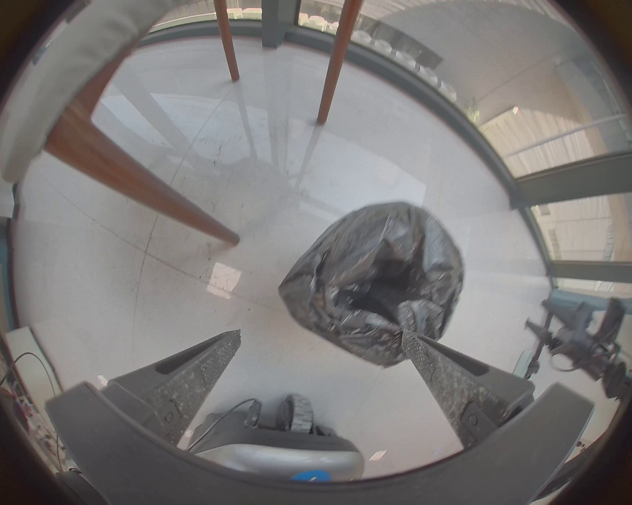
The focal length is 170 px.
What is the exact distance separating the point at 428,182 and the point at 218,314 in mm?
858

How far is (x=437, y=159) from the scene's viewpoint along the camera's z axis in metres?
0.59

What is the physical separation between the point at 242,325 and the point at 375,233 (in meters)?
0.42

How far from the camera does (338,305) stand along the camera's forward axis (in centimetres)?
19.8

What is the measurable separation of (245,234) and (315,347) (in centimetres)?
38.6

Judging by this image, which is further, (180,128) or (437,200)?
(437,200)

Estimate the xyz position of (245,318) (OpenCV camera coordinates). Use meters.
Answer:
(-0.191, 0.179, 0.434)

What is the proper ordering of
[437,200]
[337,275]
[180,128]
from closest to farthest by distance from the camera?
[337,275], [180,128], [437,200]

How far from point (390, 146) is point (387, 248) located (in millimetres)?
545

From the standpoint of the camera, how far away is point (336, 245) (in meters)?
0.20

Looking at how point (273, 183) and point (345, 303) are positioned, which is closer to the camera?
point (345, 303)

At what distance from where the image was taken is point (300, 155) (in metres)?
0.47

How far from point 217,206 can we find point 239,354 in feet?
1.39

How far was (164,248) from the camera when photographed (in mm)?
387

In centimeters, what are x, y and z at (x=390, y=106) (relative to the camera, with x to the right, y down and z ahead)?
(31.2, -60.8, 53.9)

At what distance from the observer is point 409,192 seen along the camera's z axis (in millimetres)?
549

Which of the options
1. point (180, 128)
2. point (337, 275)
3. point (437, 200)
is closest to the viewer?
point (337, 275)

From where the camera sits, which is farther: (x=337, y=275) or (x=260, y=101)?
(x=260, y=101)

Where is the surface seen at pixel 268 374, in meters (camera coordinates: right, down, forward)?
(-0.141, 0.366, 0.443)

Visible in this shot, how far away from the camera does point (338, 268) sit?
0.19 meters

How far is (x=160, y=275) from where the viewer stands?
382mm

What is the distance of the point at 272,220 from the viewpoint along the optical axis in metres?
0.46

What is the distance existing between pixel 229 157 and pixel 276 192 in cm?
18.0
